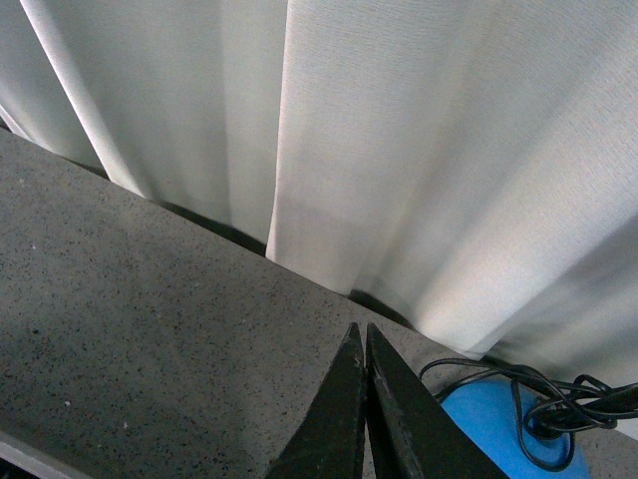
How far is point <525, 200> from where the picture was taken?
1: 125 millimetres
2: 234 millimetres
2
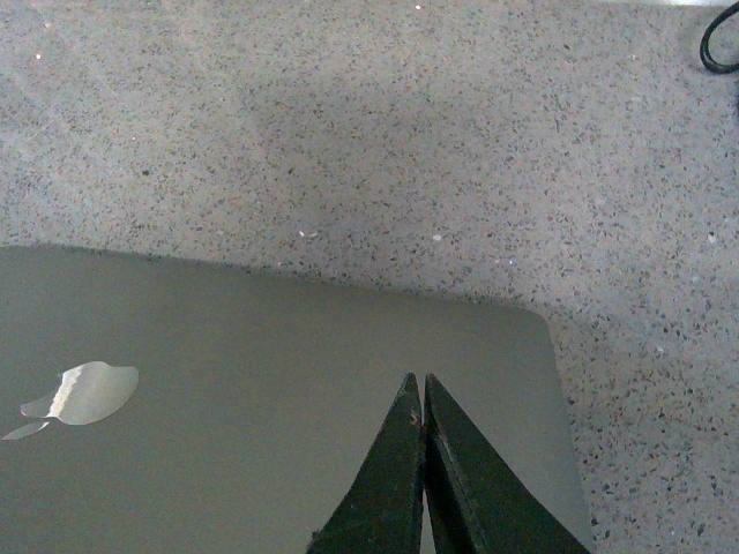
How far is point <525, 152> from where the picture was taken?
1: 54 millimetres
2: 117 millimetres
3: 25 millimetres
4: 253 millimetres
4
